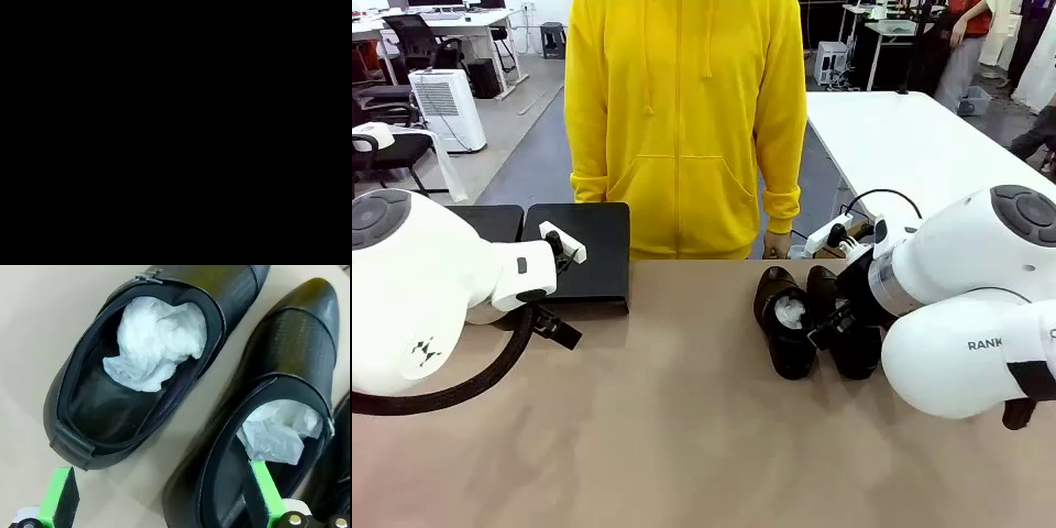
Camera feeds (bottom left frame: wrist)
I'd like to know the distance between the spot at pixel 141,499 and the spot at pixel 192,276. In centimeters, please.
~17.9 cm
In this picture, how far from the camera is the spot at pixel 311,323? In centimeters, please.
25.0 cm from the camera.
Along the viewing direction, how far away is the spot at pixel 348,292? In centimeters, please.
Looks like 32.8 cm.
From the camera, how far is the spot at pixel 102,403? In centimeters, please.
21.2 cm from the camera.
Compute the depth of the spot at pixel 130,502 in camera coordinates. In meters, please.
That's 0.252 m.
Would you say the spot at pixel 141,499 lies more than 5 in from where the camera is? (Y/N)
Y
